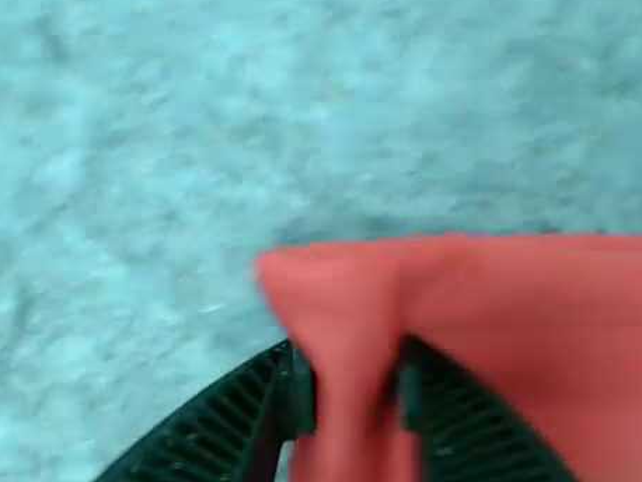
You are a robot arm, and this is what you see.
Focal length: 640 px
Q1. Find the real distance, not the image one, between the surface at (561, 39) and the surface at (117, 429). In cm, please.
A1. approximately 11.0 centimeters

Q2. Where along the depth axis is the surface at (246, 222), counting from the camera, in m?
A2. approximately 0.117 meters

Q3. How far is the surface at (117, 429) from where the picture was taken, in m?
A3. approximately 0.124 meters

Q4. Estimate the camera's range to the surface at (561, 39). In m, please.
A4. approximately 0.114 meters

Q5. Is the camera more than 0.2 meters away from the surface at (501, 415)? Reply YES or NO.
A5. NO

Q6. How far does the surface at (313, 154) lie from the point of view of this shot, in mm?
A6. approximately 115 millimeters

